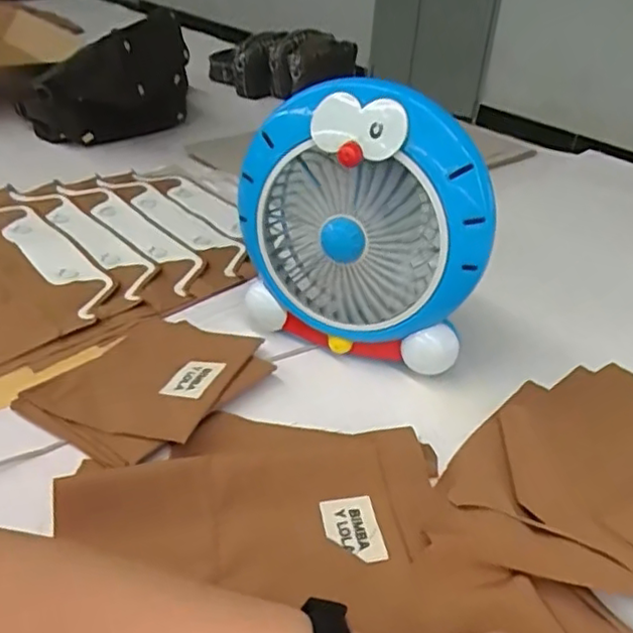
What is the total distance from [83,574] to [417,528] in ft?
0.931

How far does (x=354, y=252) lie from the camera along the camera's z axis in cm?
60.8

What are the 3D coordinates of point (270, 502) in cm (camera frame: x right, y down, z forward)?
(-3.5, 14.1, 50.5)

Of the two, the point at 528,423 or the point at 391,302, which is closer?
the point at 528,423

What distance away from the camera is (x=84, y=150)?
117.2cm

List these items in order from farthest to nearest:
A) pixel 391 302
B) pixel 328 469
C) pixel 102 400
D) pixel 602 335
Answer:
pixel 602 335 > pixel 391 302 > pixel 102 400 > pixel 328 469

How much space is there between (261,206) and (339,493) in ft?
0.934

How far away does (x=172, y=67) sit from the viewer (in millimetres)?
1254

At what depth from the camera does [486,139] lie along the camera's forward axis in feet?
4.381

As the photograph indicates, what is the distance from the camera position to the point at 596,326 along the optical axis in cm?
82.3

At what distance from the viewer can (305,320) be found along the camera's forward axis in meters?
0.671

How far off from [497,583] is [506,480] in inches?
3.86

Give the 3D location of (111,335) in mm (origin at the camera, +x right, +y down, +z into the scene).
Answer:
(-226, 21, 733)

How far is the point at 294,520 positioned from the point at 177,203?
0.685 m

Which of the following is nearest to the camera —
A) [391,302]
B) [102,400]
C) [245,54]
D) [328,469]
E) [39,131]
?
[328,469]

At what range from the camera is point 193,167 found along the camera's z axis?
1.165 m

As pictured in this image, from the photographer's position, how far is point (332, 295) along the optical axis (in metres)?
0.711

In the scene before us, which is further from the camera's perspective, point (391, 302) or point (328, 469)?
point (391, 302)

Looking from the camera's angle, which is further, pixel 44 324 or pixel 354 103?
pixel 44 324

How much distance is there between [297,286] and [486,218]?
0.213 meters

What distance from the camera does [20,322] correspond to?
0.720 metres

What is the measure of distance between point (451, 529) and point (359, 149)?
322 millimetres

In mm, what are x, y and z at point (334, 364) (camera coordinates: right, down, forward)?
(18, 48, 673)
